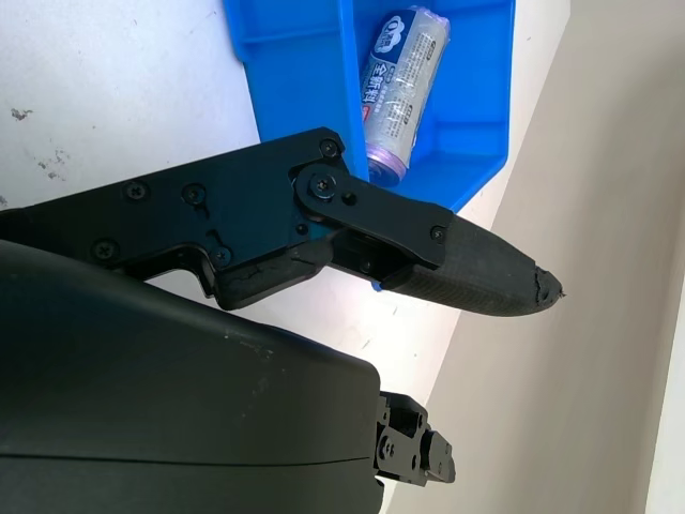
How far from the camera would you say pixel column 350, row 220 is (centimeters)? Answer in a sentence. The image puts pixel column 350, row 220 at a depth of 8.2 cm.
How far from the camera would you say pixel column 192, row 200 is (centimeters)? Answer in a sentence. The image puts pixel column 192, row 200 at a depth of 7.3 cm.
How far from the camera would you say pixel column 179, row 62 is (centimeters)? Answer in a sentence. The image puts pixel column 179, row 62 at a depth of 19.8 cm.
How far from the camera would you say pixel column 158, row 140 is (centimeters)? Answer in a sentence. The image puts pixel column 158, row 140 at a depth of 19.9 cm.
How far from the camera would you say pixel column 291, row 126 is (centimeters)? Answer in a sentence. The image puts pixel column 291, row 126 at a depth of 22.3 cm.
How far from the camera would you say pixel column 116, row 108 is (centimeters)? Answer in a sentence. The image puts pixel column 116, row 108 at a depth of 18.0 cm.
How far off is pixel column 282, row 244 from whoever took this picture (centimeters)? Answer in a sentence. The camera's distance to pixel column 282, row 244 comes out to 7.8 cm.
